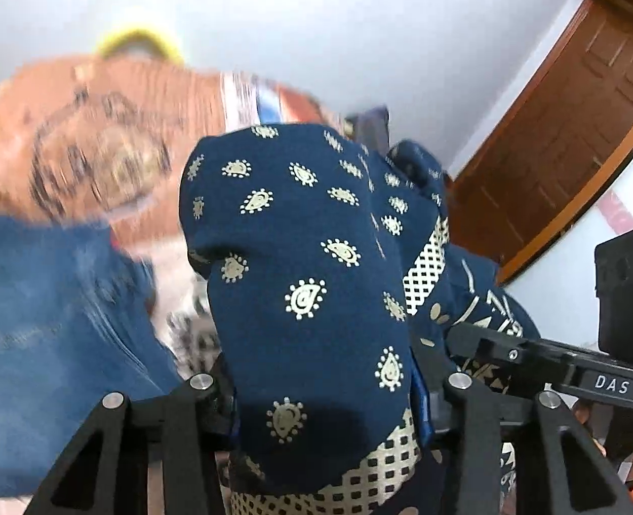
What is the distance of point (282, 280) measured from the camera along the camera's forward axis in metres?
0.085

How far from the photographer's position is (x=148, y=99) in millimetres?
427

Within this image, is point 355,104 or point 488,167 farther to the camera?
point 488,167

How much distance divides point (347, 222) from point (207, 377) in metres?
0.064

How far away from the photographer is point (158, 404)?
2.81 inches

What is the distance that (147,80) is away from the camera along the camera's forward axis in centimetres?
43.1

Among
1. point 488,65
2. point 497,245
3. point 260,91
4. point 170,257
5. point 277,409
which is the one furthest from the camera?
point 497,245

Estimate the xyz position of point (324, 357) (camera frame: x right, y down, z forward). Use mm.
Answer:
(2, 26, 78)

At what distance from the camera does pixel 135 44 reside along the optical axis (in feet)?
2.720

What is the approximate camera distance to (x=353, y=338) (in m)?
0.080

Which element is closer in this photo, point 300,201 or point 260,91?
point 300,201

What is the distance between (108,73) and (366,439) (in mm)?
594

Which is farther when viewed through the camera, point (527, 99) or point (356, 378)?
point (527, 99)

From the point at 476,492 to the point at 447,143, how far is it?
87.33 inches

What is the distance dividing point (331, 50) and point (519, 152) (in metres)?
1.347

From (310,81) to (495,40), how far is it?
1.144 m

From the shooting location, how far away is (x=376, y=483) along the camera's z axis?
71 millimetres

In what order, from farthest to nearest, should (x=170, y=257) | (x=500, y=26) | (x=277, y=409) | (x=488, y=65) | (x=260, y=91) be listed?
(x=488, y=65) > (x=500, y=26) > (x=260, y=91) > (x=170, y=257) > (x=277, y=409)

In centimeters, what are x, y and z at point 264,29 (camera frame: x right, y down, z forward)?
(-22.4, -90.9, 99.5)

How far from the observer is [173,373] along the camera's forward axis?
0.721 feet

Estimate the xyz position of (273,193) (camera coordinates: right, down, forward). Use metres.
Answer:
(-0.014, -0.020, 0.096)

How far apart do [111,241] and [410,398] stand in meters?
0.285

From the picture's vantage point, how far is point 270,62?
113.4cm
